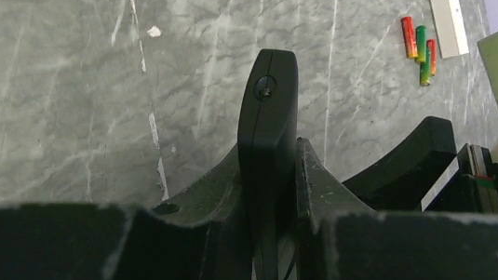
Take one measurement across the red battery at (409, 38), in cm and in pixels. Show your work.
Physical span: about 4.3 cm
Opposite edges: (406, 16), (412, 58)
Span in pixels = sqrt((412 - 406)^2 + (58 - 16)^2) = 42 px
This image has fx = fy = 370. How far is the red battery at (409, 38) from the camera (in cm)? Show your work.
Distance from the camera = focal length * physical span / span in pixels = 370 * 4.3 / 42 = 37.9 cm
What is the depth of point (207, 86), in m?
0.206
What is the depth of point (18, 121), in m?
0.143
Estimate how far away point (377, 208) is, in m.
0.165
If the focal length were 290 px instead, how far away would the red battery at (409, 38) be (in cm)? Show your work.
Distance from the camera = focal length * physical span / span in pixels = 290 * 4.3 / 42 = 29.7 cm
